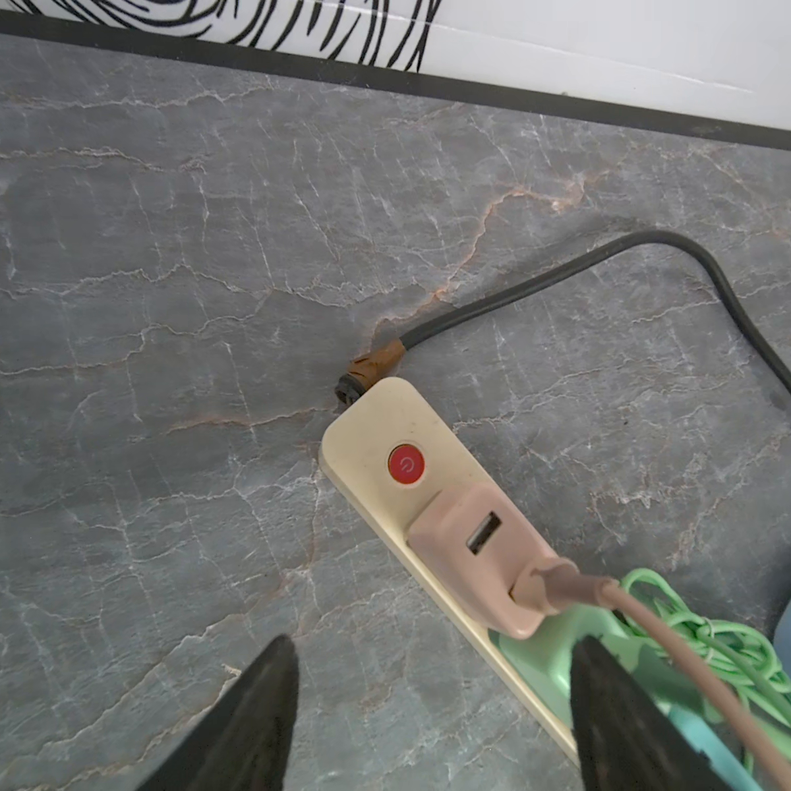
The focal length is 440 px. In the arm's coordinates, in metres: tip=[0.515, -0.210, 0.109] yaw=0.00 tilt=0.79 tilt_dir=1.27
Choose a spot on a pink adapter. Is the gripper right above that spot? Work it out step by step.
Pink adapter: pixel (480, 554)
Spot straight below the gripper: (368, 593)
Error right in the image ~ 0.020 m
Error up in the image ~ 0.017 m
Image right, in the arm's axes = (cos(yaw), sin(yaw)) = (cos(0.00), sin(0.00)) = (1.000, 0.000)
Image up, in the arm's axes = (-sin(yaw), cos(yaw)) = (0.000, 1.000)
Move = error right * image right + error up * image up = 0.020 * (1.000, 0.000) + 0.017 * (0.000, 1.000) = (0.020, 0.017) m
Goal = tip + move = (0.515, -0.210) + (0.020, 0.017) = (0.535, -0.193) m
Length of the move = sqrt(0.020**2 + 0.017**2) = 0.026 m
Lined up (within 0.02 m)? 0.026 >= 0.02, so no
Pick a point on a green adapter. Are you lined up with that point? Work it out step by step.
Green adapter: pixel (547, 651)
Spot straight below the gripper: (368, 593)
Error right in the image ~ 0.039 m
Error up in the image ~ -0.008 m
Image right, in the arm's axes = (cos(yaw), sin(yaw)) = (cos(0.00), sin(0.00)) = (1.000, 0.000)
Image up, in the arm's axes = (-sin(yaw), cos(yaw)) = (0.000, 1.000)
Move = error right * image right + error up * image up = 0.039 * (1.000, 0.000) + (-0.008) * (0.000, 1.000) = (0.039, -0.008) m
Goal = tip + move = (0.515, -0.210) + (0.039, -0.008) = (0.554, -0.218) m
Length of the move = sqrt(0.039**2 + (-0.008)**2) = 0.040 m
Lined up (within 0.02 m)? 0.040 >= 0.02, so no
